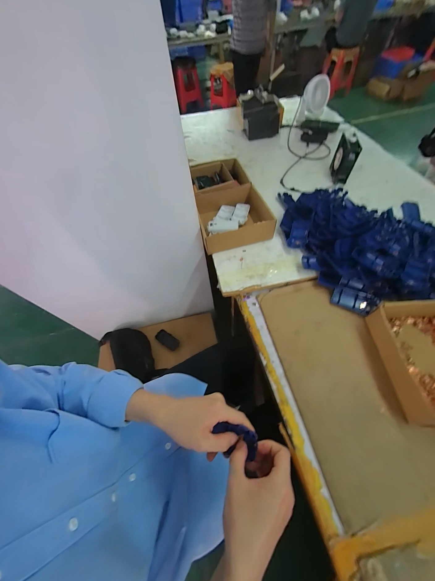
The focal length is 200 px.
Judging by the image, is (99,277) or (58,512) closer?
(58,512)

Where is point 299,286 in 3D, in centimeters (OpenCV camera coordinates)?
(21.5, -1.0, 53.4)

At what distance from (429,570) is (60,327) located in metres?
1.689

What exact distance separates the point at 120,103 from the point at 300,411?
58.7cm

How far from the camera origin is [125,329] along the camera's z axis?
3.021 feet

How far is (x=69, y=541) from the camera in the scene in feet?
0.684

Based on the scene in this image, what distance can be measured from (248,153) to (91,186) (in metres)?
0.745

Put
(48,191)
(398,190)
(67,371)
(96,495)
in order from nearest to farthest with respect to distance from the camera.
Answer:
(96,495)
(67,371)
(48,191)
(398,190)

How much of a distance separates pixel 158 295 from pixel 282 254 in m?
0.458

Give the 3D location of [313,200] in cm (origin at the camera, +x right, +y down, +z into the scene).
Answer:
(27.9, -26.2, 59.2)

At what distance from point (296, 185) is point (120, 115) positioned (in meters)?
0.619

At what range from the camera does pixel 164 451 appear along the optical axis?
1.312ft

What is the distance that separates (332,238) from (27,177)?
656mm

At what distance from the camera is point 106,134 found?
33.6 cm

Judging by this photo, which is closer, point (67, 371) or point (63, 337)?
point (67, 371)

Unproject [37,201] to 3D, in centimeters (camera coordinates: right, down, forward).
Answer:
(-37.8, -18.7, 42.8)

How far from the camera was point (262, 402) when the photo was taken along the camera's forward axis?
0.600 meters

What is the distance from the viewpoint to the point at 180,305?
2.839ft

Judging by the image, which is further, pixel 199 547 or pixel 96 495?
pixel 199 547

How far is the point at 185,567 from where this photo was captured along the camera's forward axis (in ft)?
1.177

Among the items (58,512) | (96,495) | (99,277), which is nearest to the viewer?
(58,512)

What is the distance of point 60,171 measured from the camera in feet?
1.281

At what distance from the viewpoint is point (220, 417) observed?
0.297 meters
